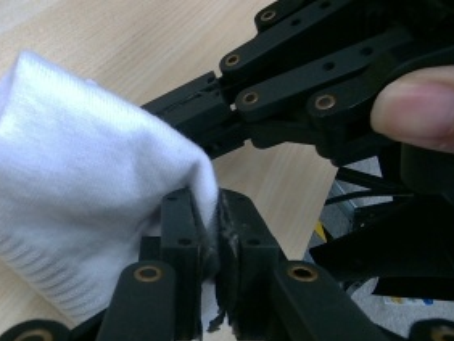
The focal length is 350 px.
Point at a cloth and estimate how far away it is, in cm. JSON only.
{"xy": [74, 161], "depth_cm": 7.9}
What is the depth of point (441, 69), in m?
0.09
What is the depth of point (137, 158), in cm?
8.2
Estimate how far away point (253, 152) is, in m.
0.21
